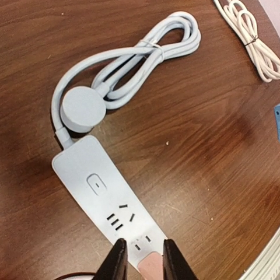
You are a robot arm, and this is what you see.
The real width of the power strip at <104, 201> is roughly 0.04 meters.
